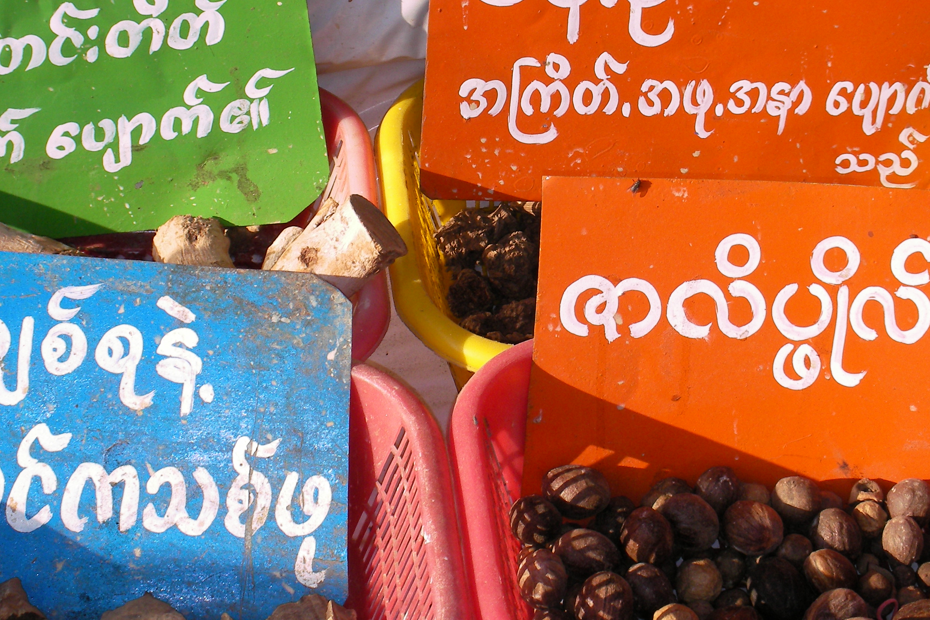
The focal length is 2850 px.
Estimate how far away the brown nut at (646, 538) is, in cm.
124.8
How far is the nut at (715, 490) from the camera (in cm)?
128.6
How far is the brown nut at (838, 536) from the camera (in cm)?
126.9
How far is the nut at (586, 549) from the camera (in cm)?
124.1
